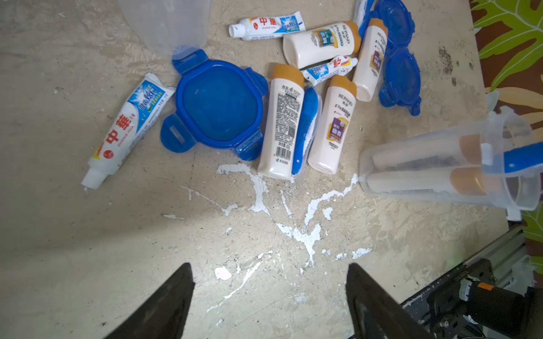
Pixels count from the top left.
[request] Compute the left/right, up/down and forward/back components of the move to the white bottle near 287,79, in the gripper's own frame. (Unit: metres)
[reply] 0.019 to the right, then 0.074 up, then 0.166 forward
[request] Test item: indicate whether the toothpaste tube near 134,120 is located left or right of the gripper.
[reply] left
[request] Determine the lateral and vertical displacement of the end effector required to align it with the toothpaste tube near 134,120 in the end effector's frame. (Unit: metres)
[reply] 0.115 to the left, then 0.048 up
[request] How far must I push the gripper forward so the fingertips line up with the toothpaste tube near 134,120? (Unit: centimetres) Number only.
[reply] 9.9
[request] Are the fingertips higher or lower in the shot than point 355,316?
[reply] higher
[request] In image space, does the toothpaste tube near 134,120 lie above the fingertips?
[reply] yes
